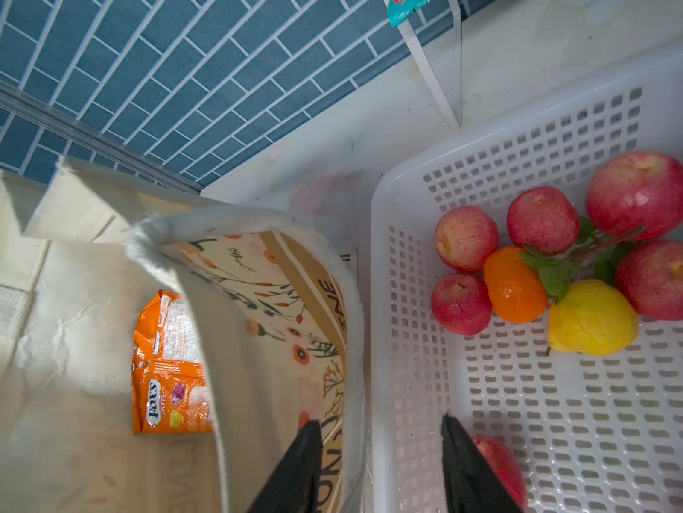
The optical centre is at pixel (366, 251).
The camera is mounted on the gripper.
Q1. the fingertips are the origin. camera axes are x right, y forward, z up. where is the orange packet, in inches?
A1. [-7.8, 7.3, -2.6]

